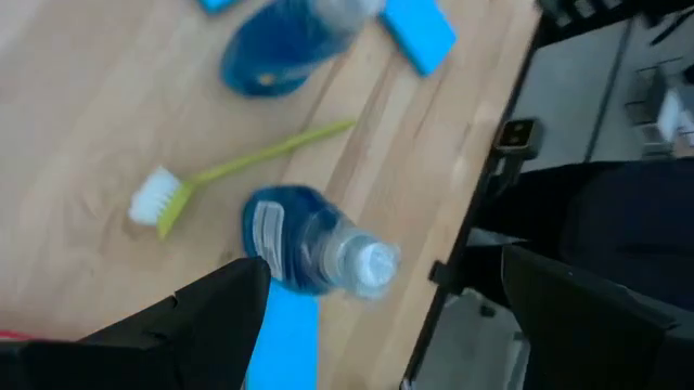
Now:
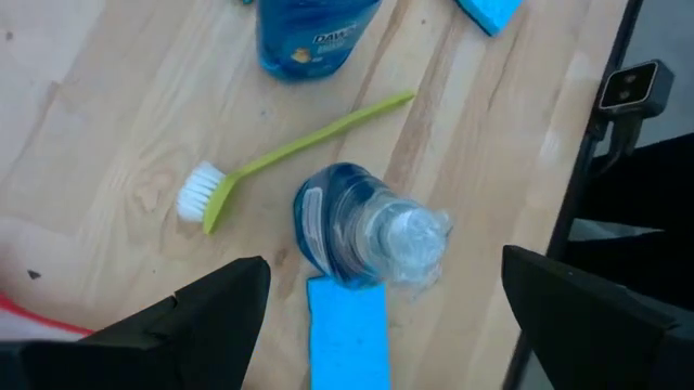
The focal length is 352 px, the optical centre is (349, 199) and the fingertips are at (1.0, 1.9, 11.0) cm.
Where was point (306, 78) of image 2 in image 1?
[263, 95]
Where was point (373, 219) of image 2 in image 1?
[341, 247]
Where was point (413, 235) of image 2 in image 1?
[374, 264]
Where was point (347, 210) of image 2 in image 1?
[315, 235]
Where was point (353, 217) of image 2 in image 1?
[321, 242]
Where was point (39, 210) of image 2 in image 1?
out of view
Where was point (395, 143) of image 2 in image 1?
[336, 161]
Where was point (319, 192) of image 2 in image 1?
[279, 209]
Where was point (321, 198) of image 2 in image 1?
[282, 216]
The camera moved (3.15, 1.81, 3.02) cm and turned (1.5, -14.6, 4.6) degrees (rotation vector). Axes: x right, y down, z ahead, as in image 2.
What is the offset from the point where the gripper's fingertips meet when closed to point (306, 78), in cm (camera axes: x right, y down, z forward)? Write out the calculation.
Match in image 1: (263, 95)
Lens distortion: small
Corrected for the turn = (263, 95) rotated by (-1.5, 14.6, -4.6) degrees = (347, 111)
Parallax in x = 347 - 306 = 41 px
Pixels from centre = 347 - 349 = -2 px
Depth = (focal length * move right - pixels from centre * move ahead) / parallax = (352 * 3.15 - (-2) * 3.02) / 41 = (1108.8 - (-6.04)) / 41 = 1114.84 / 41 = 27.2 cm
Right of the camera = (x - centre x) * depth / focal length = (306 - 349) * 27.2 / 352 = -3.3 cm
Down from the camera = (y - centre y) * depth / focal length = (78 - 199) * 27.2 / 352 = -9.3 cm
Offset = (right, down, depth) - fingertips = (-3.3, -9.3, 27.2) - (1.0, 1.9, 11.0) = (-4.3, -11.2, 16.2) cm
Between the fingers? no
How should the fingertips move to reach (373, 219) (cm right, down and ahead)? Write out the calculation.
Match in image 1: (341, 247)
Lens distortion: small
Corrected for the turn = (341, 247) rotated by (-1.5, 14.6, -4.6) degrees = (437, 255)
Parallax in x = 437 - 373 = 64 px
Pixels from centre = 437 - 349 = 88 px
Depth = (focal length * move right - pixels from centre * move ahead) / parallax = (352 * 3.15 - 88 * 3.02) / 64 = (1108.8 - 265.76) / 64 = 843.04 / 64 = 13.2 cm
Right of the camera = (x - centre x) * depth / focal length = (373 - 349) * 13.2 / 352 = 0.9 cm
Down from the camera = (y - centre y) * depth / focal length = (219 - 199) * 13.2 / 352 = 0.8 cm
Offset = (right, down, depth) - fingertips = (0.9, 0.8, 13.2) - (1.0, 1.9, 11.0) = (-0.1, -1.1, 2.2) cm
Between the fingers? no
